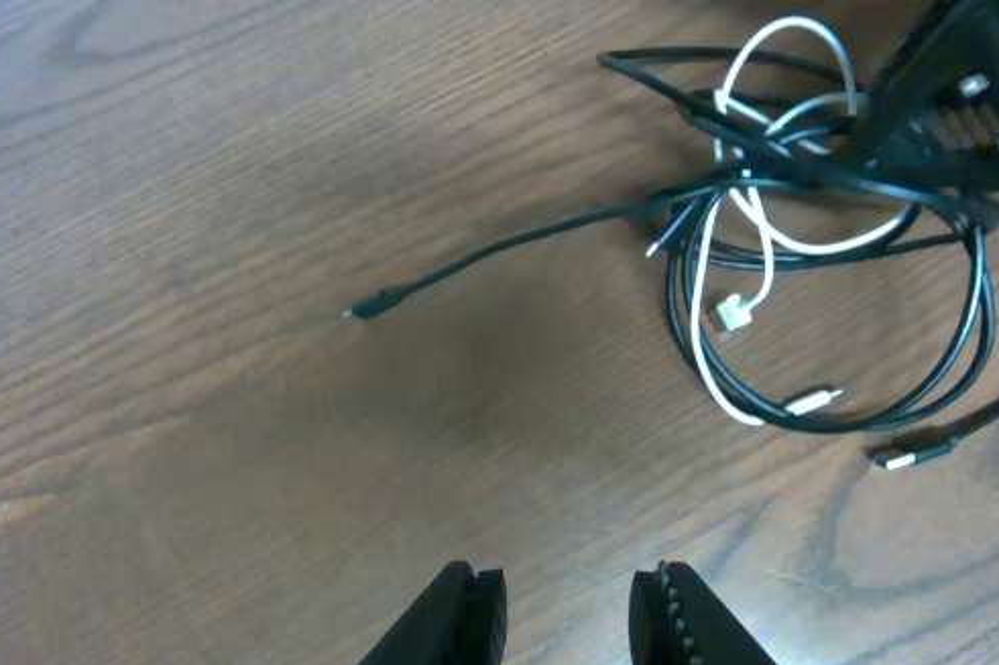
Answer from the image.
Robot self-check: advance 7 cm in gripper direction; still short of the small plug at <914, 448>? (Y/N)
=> Y.
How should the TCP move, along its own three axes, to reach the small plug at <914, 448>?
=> Right: 15.5 cm; down: 9.0 cm; forward: 17.8 cm.
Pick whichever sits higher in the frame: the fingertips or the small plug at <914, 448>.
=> The small plug at <914, 448>.
